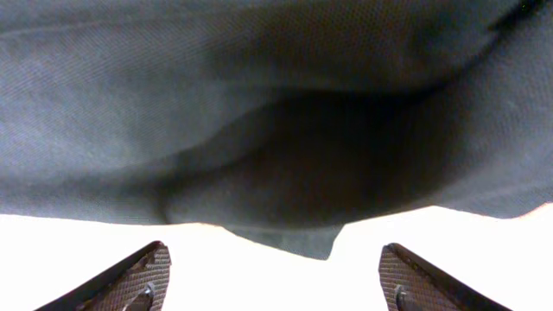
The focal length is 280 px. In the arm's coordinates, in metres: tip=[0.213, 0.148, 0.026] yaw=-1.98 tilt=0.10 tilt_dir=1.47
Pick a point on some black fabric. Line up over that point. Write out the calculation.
Black fabric: at (260, 116)
Where the gripper would land: (277, 225)
Offset right in the picture ≈ -0.008 m
Offset up in the picture ≈ 0.040 m
Picture right, in the arm's axes = (cos(yaw), sin(yaw)) = (cos(-1.98), sin(-1.98)) = (-0.398, -0.917)
Picture up, in the arm's axes = (-sin(yaw), cos(yaw)) = (0.917, -0.398)
Move = offset right * picture right + offset up * picture up = -0.008 * (-0.398, -0.917) + 0.040 * (0.917, -0.398) = (0.040, -0.009) m
New position = tip + move = (0.213, 0.148) + (0.040, -0.009) = (0.253, 0.139) m
Distance to move = sqrt(0.040^2 + (-0.009)^2) = 0.041 m
Lined up before the move (within 0.02 m)? 0.041 >= 0.02, so no
